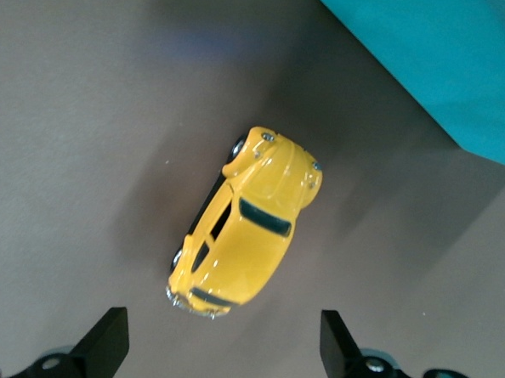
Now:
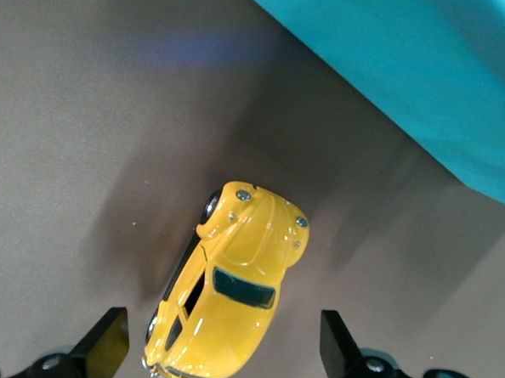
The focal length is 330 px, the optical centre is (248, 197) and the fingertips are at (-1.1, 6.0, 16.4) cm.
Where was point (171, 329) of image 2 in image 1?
[197, 255]
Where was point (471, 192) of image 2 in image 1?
[470, 159]
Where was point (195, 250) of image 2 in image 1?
[221, 188]
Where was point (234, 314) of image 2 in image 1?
[255, 239]
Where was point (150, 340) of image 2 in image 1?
[174, 270]
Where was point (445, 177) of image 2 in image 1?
[448, 143]
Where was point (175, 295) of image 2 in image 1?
[201, 227]
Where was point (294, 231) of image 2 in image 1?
[310, 174]
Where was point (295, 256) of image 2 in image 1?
[309, 196]
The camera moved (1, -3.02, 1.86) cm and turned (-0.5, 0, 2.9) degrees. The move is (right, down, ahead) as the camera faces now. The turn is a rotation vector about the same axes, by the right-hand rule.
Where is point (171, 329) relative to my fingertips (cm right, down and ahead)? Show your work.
Match in image 1: (197, 255)
Lens distortion: small
With the camera's turn undone = (197, 255) rotated by (0.5, 0, -2.9) degrees = (200, 255)
Disparity in y = 255 − 329 = -74 px
Pixels from centre = 255 − 197 = 58 px
Depth = (focal length × move down − pixels from centre × move ahead) / disparity = (330 × (-3.02) − 58 × 1.86) / (-74) = (-996.6 − 107.88) / (-74) = -1104.48 / (-74) = 14.9 cm
Right of the camera = (x − centre x) × depth / focal length = (171 − 248) × 14.9 / 330 = -3.5 cm
Down from the camera = (y − centre y) × depth / focal length = (329 − 197) × 14.9 / 330 = 6.0 cm
From the fingertips = (right, down, depth) − fingertips = (-3.5, 6.0, 14.9) − (-1.1, 6.0, 16.4) = (-2.4, 0.0, -1.5) cm
Between the fingers? maybe
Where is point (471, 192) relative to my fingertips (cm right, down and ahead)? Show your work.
Match in image 1: (470, 159)
Lens distortion: small
With the camera's turn undone = (470, 159) rotated by (0.5, 0, -2.9) degrees = (468, 145)
Disparity in y = 145 − 192 = -47 px
Pixels from centre = 145 − 197 = -52 px
Depth = (focal length × move down − pixels from centre × move ahead) / disparity = (330 × (-3.02) − (-52) × 1.86) / (-47) = (-996.6 − (-96.72)) / (-47) = -899.88 / (-47) = 19.1 cm
Right of the camera ≈ 13.1 cm
Down from the camera ≈ -0.3 cm
From the fingertips = (right, down, depth) − fingertips = (13.1, -0.3, 19.1) − (-1.1, 6.0, 16.4) = (14.2, -6.3, 2.7) cm
Between the fingers? no
